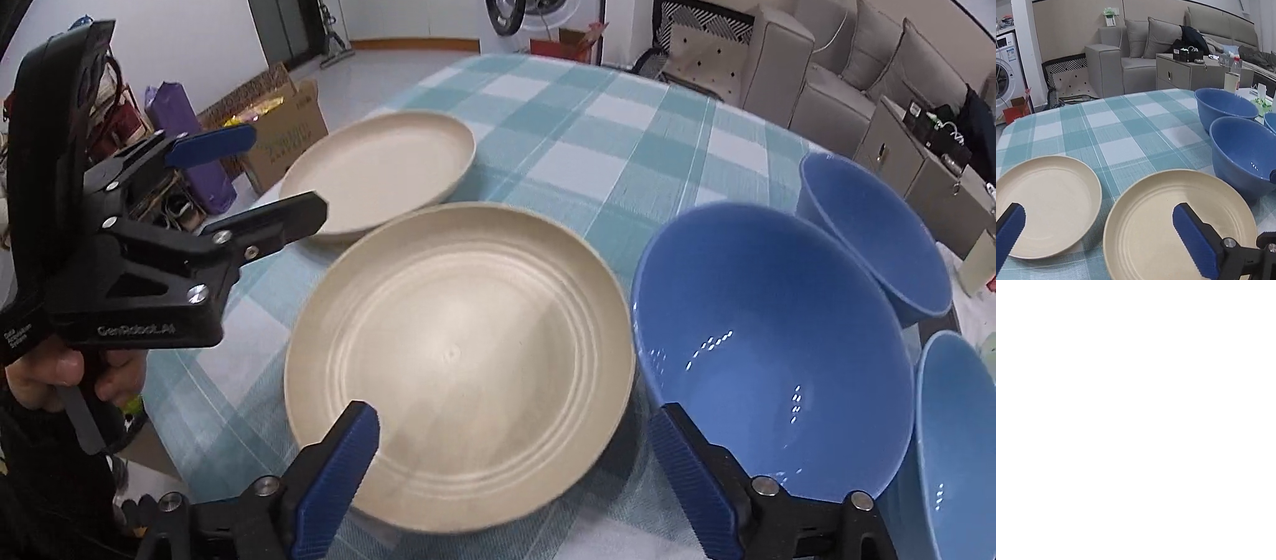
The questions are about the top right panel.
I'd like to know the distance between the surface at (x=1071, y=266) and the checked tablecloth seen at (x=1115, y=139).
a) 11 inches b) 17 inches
a) 11 inches
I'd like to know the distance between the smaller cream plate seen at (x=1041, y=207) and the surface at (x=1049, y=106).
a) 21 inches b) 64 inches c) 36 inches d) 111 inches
b) 64 inches
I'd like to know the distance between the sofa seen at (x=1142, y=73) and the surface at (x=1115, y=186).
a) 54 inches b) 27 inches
a) 54 inches
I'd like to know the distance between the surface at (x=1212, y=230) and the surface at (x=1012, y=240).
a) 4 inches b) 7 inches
a) 4 inches
